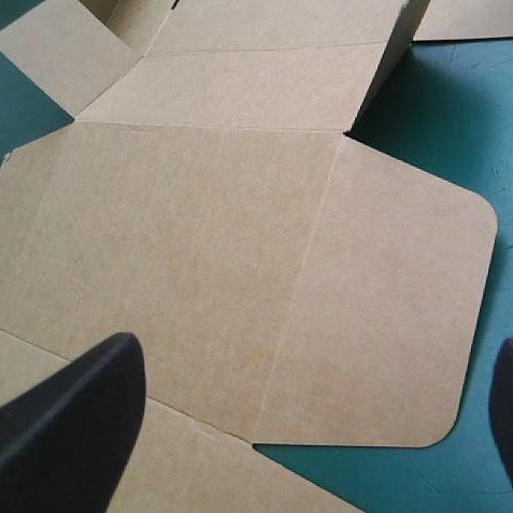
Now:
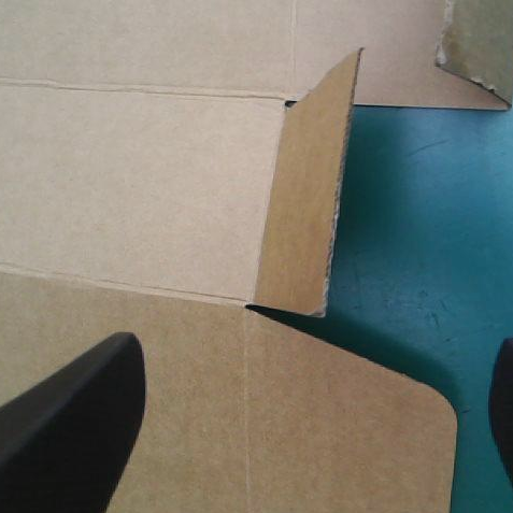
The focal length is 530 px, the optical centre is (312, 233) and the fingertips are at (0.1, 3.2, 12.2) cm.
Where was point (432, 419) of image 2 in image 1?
[473, 220]
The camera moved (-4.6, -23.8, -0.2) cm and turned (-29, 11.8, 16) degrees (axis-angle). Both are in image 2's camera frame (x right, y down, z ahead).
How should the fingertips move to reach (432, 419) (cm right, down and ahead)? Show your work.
Same point in image 1: (473, 220)
Lens distortion: small
Corrected for the turn = (473, 220) rotated by (29, -11.8, -16) degrees = (324, -105)
Parallax in y = -105 − 419 = -524 px
Pixels from centre = -105 − 233 = -338 px
Depth = (focal length × move down − pixels from centre × move ahead) ÷ parallax = (530 × (-23.8) − (-338) × (-0.2)) ÷ (-524) = (-12614 − 67.6) ÷ (-524) = -12681.6 ÷ (-524) = 24.2 cm
Right of the camera = (x − centre x) × depth ÷ focal length = (432 − 312) × 24.2 ÷ 530 = 5.5 cm
Down from the camera = (y − centre y) × depth ÷ focal length = (419 − 233) × 24.2 ÷ 530 = 8.5 cm
From the fingertips = (right, down, depth) − fingertips = (5.5, 8.5, 24.2) − (0.1, 3.2, 12.2) = (5.4, 5.3, 12.0) cm
Between the fingers? no
